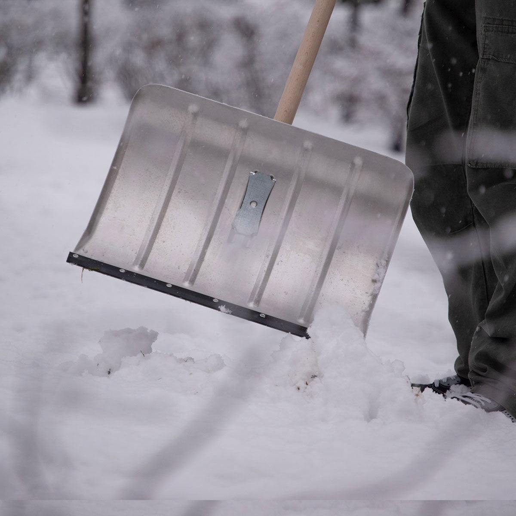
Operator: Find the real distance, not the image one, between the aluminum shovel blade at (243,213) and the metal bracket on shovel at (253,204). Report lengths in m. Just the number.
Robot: 0.02
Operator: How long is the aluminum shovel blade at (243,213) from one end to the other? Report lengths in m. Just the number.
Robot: 0.48
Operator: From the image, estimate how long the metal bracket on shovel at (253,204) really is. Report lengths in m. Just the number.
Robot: 0.10
